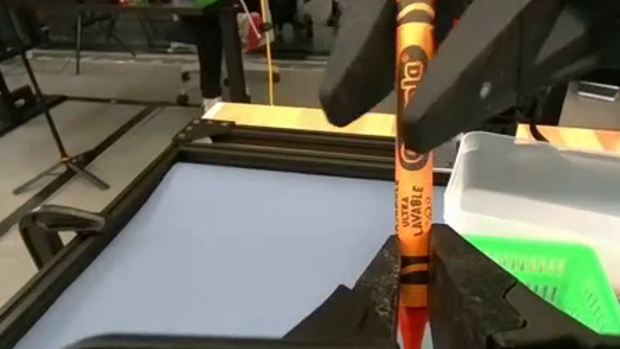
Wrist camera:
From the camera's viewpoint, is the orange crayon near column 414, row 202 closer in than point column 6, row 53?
Yes.
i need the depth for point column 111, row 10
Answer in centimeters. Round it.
170 centimeters.
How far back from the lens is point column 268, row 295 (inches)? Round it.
15 inches.
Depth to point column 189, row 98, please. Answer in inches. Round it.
111 inches.
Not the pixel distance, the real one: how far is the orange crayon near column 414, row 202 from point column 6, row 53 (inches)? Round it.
123 inches.
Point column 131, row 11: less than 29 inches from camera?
No.
